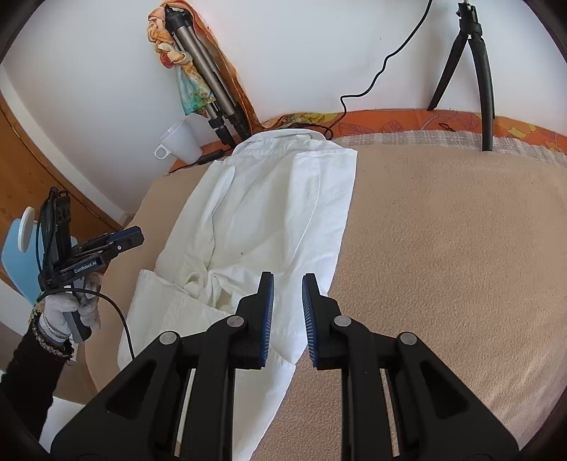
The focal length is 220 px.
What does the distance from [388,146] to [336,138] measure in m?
0.082

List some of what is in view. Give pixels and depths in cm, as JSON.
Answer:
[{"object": "shirt", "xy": [269, 213], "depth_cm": 25.2}]

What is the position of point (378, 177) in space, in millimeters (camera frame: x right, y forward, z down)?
(105, 226, -52)

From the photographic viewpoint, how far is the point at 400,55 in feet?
0.693

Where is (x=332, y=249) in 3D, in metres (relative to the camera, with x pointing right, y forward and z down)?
(0.043, 0.193, 0.022)

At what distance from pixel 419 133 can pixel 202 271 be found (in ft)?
1.096

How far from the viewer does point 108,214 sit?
120.8cm

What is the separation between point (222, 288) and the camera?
22.0cm

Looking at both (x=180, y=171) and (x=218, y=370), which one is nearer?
(x=218, y=370)

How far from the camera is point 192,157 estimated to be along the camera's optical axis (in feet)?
1.559

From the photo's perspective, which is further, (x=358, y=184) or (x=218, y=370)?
(x=358, y=184)

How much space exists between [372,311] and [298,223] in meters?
0.114

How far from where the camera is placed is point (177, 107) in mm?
420

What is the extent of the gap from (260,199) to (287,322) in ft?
0.502

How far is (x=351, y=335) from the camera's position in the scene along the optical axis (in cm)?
6.8

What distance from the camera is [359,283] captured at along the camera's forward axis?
0.573 ft

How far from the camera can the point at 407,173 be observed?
21.3 cm

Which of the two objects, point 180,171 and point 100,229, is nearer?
point 180,171
